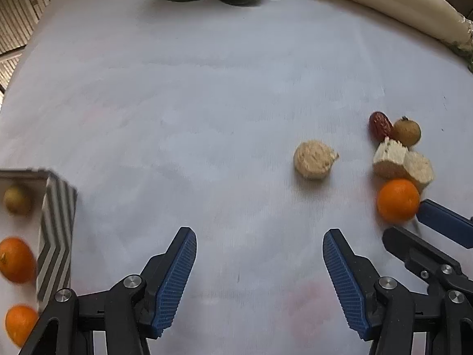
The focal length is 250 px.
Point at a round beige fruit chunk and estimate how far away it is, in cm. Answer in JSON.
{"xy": [314, 158], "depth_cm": 15.6}
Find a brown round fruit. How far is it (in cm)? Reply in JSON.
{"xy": [380, 127], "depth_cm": 17.6}
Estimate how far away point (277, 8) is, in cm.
23.4
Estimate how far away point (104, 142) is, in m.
0.16
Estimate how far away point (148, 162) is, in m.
0.16
